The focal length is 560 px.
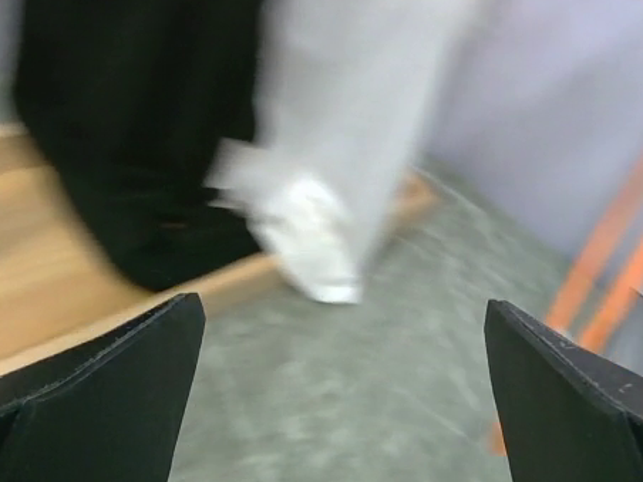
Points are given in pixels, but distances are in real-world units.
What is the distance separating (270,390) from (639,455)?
460 mm

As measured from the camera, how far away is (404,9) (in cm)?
38.5

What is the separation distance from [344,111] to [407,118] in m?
0.064

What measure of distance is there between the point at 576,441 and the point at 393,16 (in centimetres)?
36.5

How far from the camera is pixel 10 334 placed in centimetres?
46.6

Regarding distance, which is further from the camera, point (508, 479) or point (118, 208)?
point (508, 479)

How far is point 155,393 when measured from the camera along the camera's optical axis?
120 mm

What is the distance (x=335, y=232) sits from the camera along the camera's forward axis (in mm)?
523

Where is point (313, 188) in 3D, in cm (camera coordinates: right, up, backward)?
(-0.6, 5.0, -53.0)

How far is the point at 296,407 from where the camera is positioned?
0.499 metres

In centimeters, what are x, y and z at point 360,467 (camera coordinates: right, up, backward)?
(3.5, -19.8, -48.4)

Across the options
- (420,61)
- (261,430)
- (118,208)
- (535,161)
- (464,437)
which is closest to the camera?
(420,61)

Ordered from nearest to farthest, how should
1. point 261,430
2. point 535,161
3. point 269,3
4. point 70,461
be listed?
point 70,461 < point 269,3 < point 261,430 < point 535,161

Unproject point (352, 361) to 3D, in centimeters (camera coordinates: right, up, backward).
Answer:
(3.0, -11.8, -54.1)

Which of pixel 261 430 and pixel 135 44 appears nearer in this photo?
pixel 135 44

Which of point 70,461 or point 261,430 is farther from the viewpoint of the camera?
point 261,430

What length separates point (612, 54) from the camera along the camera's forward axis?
1.923ft

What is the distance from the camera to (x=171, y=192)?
0.444 m

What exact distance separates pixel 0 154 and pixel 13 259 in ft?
0.362

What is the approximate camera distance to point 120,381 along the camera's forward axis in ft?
0.339

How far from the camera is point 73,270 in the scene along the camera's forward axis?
51.2 centimetres

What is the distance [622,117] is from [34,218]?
2.056 ft

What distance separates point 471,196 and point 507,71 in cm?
16.5
